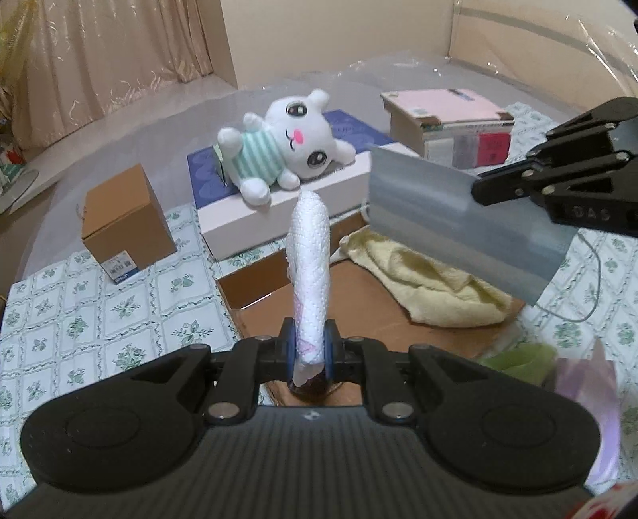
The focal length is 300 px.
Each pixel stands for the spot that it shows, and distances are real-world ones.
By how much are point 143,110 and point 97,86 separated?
54.1cm

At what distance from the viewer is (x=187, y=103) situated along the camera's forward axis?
1.044m

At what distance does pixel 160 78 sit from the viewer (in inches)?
55.15

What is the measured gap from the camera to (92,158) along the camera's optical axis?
2.599ft

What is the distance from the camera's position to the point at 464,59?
1.213 meters

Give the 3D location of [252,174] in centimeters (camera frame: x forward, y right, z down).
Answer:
(37.6, -7.7, -10.2)

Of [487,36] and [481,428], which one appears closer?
[481,428]

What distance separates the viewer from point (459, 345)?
285 mm

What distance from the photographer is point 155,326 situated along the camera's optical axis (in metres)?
0.339

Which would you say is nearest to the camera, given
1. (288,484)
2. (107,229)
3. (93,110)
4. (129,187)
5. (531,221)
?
(288,484)

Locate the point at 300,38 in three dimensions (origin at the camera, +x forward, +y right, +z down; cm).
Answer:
(99.2, -4.6, -87.5)

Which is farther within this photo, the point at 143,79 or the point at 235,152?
the point at 143,79

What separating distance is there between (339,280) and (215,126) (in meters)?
0.634

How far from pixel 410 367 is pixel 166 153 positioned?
0.778 meters

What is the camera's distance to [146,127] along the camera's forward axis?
89.0 cm

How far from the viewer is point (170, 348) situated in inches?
12.46

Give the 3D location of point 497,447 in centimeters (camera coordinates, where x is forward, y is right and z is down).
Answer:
(4.1, 3.7, 3.9)

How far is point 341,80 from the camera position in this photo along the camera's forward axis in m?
0.950

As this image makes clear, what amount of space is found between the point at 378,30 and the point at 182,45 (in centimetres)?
108.3

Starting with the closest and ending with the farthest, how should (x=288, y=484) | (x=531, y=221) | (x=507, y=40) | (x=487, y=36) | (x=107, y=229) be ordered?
(x=288, y=484)
(x=531, y=221)
(x=107, y=229)
(x=507, y=40)
(x=487, y=36)

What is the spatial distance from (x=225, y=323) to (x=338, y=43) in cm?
125.3

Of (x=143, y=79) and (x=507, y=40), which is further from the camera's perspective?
(x=143, y=79)

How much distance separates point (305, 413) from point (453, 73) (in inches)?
55.29
